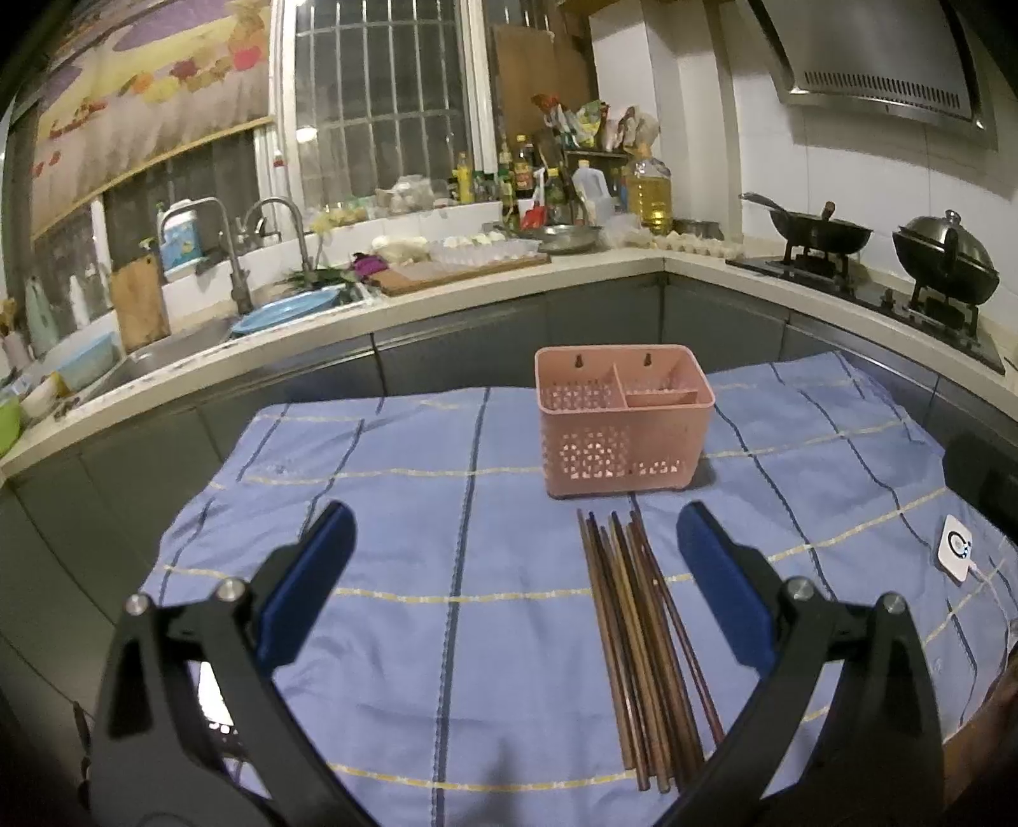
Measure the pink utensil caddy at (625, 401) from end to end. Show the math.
Actual size ≈ 15.1 cm
Opposite edges: (621, 345), (632, 493)
Apparent size = √((632 - 621)² + (493 - 345)²) = 148 px
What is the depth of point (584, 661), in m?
0.235
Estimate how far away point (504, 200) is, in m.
1.200
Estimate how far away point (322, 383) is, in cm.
66.6
